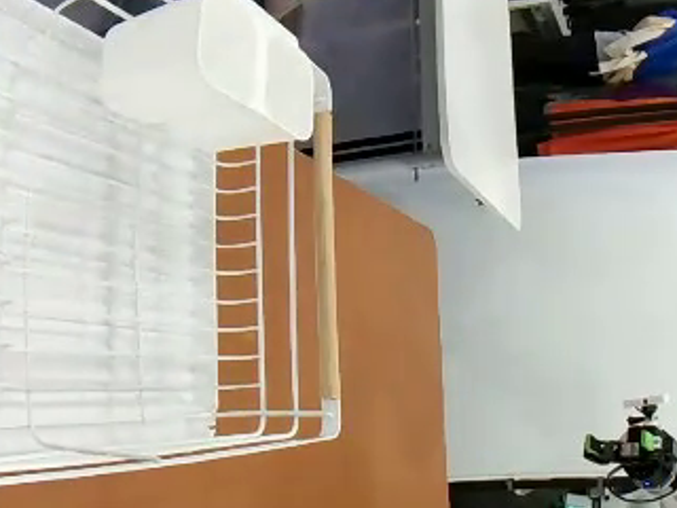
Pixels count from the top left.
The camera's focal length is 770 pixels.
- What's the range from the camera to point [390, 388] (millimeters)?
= 1054
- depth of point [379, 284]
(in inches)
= 41.5
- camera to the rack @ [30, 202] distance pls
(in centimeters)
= 50.6
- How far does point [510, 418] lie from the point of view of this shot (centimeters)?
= 181.4
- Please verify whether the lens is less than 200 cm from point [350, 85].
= Nope.
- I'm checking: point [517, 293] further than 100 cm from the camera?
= Yep.
